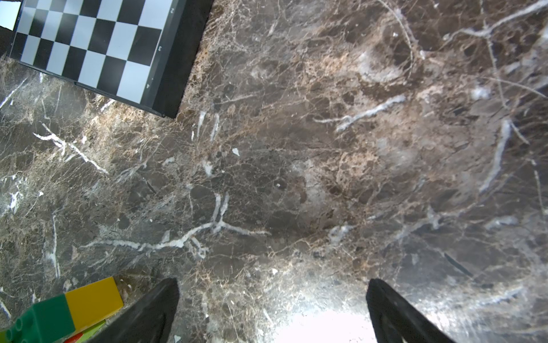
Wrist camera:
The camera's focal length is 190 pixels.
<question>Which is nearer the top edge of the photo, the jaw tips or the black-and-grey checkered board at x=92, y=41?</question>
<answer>The black-and-grey checkered board at x=92, y=41</answer>
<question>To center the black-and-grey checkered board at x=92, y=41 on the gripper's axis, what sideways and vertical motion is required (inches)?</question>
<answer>left: 7.3 and up: 4.5</answer>
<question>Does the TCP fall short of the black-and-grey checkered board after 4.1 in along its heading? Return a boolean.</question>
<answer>True</answer>
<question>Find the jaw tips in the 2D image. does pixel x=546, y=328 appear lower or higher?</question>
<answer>Lower</answer>
